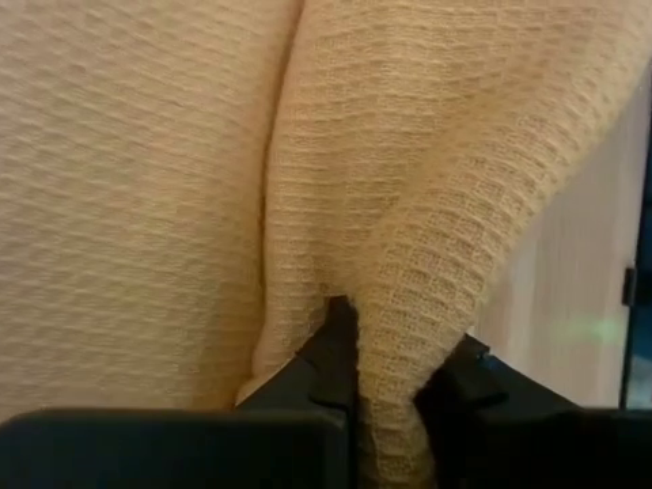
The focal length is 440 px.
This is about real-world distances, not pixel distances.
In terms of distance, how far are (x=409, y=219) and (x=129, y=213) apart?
5.7 centimetres

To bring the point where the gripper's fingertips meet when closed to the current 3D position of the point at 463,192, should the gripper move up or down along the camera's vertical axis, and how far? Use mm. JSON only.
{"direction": "up", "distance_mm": 30}

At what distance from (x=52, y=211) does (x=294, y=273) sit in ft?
0.166

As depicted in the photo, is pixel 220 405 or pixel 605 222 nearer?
pixel 220 405

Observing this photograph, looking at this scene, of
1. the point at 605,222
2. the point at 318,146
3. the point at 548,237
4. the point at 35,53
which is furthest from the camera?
the point at 605,222

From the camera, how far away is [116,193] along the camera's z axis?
9.1 cm

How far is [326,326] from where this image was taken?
0.282 ft

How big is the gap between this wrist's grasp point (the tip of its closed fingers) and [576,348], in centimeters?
18.4

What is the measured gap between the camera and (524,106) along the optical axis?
0.085 metres

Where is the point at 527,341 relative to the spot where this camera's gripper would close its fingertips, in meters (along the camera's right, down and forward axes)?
(0.081, 0.025, 0.093)

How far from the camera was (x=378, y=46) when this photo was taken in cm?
10.0

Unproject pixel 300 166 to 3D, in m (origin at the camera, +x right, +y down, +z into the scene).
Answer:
(-0.006, -0.019, 0.106)

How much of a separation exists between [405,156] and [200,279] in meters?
0.055

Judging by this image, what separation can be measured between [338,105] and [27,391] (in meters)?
0.086

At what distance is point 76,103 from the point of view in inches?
3.35

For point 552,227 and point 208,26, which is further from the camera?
point 552,227

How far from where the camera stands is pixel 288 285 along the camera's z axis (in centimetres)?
10.5

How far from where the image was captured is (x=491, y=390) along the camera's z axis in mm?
62

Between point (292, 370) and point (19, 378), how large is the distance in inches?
2.12

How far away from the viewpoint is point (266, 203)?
4.31 inches

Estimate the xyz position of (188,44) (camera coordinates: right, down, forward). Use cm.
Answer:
(-3.0, -4.4, 9.7)

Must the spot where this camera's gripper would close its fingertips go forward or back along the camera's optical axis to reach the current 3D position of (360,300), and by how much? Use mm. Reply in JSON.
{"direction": "back", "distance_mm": 23}

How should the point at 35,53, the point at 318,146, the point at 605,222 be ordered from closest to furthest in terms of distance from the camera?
the point at 35,53 → the point at 318,146 → the point at 605,222

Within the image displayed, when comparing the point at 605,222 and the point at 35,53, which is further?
the point at 605,222

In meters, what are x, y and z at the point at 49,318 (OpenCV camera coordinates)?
(-0.053, 0.014, 0.085)

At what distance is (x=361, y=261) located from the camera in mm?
94
